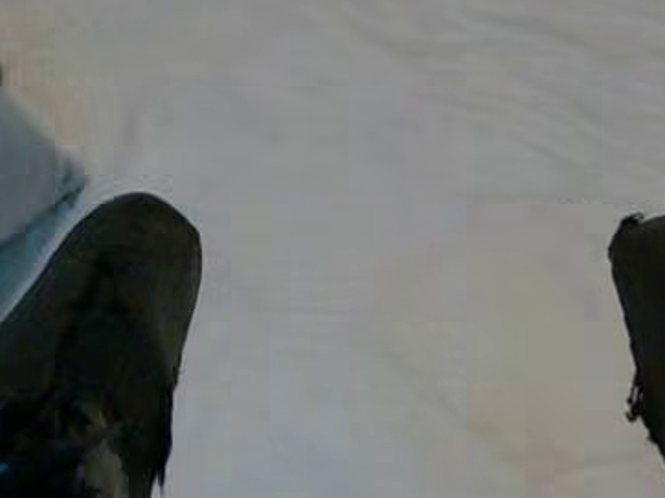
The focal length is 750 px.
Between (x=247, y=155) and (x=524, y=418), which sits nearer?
(x=524, y=418)

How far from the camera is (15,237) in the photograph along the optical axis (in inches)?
13.95

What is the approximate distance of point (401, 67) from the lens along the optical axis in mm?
463

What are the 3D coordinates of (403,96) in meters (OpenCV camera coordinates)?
(0.042, -0.090, 0.439)

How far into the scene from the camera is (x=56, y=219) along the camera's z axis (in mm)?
381

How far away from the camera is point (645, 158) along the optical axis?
0.37m

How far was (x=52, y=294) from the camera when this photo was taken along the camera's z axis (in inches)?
2.92

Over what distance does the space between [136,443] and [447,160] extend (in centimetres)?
33.4

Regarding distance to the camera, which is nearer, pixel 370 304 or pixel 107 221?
pixel 107 221

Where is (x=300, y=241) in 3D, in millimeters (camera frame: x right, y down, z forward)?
(-15, -4, 359)

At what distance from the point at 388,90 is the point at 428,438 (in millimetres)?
232

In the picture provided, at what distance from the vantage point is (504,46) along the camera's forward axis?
467mm

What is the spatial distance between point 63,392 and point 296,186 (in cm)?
32.5

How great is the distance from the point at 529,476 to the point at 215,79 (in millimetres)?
314

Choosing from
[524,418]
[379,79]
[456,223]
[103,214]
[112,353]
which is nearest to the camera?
[112,353]

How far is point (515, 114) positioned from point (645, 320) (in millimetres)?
337

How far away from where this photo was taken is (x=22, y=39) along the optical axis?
0.54 meters

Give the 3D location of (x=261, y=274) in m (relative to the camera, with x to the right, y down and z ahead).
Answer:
(-0.032, 0.011, 0.345)

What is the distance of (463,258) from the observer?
340 millimetres

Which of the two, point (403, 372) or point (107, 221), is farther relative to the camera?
point (403, 372)

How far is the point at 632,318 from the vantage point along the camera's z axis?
98 millimetres

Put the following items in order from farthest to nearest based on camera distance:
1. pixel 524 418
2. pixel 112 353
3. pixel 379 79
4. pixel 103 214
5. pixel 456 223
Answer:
pixel 379 79 → pixel 456 223 → pixel 524 418 → pixel 103 214 → pixel 112 353

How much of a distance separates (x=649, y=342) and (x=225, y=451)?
0.21 meters
